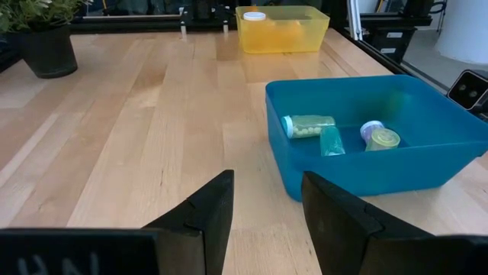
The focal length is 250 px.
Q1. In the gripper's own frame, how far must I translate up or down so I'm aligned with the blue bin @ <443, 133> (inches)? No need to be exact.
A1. 1 inch down

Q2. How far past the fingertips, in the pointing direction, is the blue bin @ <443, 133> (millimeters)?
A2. 143 millimeters

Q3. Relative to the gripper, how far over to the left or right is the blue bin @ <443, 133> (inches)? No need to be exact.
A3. 8 inches to the right

